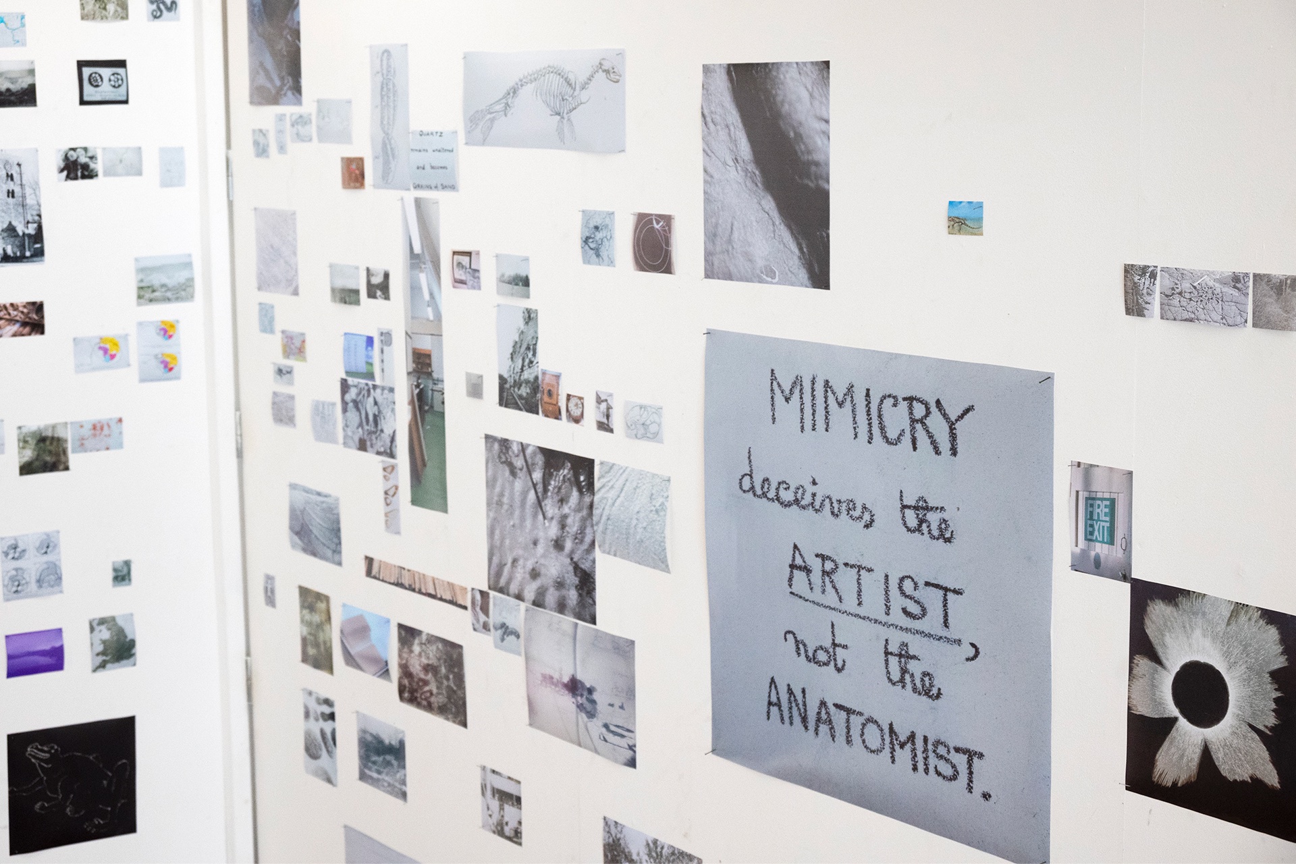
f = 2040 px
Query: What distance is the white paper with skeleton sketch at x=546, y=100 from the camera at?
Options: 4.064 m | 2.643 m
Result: 4.064 m
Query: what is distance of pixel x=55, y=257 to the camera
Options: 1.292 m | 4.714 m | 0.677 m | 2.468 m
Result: 4.714 m
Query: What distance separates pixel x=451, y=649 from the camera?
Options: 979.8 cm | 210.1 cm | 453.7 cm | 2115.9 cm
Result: 453.7 cm
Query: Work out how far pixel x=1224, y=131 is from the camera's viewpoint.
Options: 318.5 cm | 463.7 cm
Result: 318.5 cm
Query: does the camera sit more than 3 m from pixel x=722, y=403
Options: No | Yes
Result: Yes
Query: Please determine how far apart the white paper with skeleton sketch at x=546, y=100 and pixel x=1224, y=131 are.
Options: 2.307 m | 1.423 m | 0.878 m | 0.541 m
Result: 1.423 m
